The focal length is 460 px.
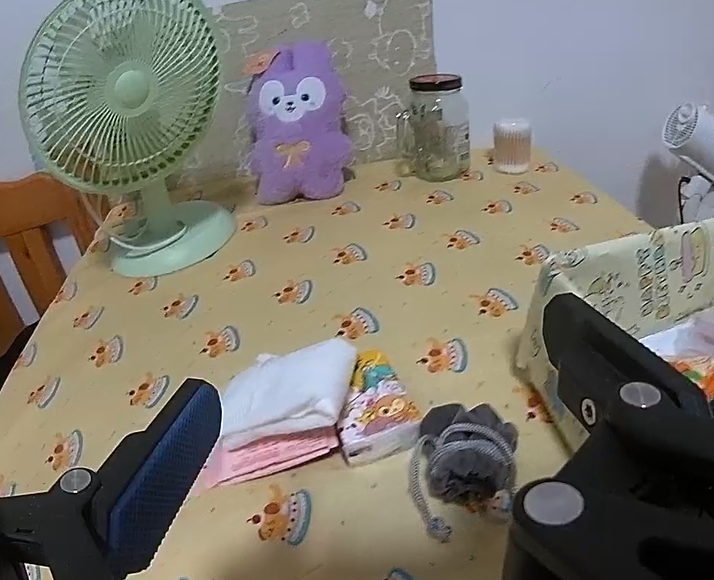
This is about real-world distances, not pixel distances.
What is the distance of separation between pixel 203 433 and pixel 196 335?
313 millimetres

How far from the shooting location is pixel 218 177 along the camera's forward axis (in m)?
0.699

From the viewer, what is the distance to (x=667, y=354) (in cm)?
28.3

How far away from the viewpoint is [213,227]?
1.809 ft

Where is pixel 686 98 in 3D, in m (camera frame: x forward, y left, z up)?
(0.706, -0.664, 0.382)

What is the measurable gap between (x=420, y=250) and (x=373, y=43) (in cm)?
35.8

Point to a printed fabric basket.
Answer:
(652, 275)

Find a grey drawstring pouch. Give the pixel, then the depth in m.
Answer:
(468, 451), 0.222 m

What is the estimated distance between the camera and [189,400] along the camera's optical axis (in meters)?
0.103

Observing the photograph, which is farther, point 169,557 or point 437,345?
point 437,345

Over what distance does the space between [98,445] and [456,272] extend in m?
0.347

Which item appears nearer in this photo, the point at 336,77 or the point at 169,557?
the point at 169,557

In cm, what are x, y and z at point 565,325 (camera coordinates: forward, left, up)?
(9.9, -4.8, -0.9)

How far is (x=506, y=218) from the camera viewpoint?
50.8cm

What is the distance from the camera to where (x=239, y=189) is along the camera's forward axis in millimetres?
666

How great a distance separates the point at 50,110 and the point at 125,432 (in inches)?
11.29

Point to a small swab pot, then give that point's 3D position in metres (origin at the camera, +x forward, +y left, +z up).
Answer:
[511, 145], at (0.604, -0.216, 0.203)

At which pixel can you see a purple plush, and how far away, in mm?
(299, 125), 571 mm

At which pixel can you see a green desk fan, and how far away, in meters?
[122,102], 0.357 meters

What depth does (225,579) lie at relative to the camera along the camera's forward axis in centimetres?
21.2

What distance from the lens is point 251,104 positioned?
23.38 inches

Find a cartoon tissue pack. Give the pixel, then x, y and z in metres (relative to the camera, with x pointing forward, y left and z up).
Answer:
(378, 406), at (0.276, -0.012, -0.071)

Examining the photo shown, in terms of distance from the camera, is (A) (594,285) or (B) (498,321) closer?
(A) (594,285)
